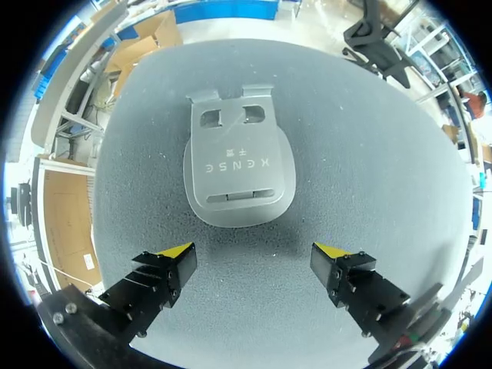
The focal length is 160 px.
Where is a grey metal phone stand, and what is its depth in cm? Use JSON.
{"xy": [239, 164], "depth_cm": 10.0}
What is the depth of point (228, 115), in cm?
10.2
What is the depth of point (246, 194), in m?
0.10
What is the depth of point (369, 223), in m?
0.12
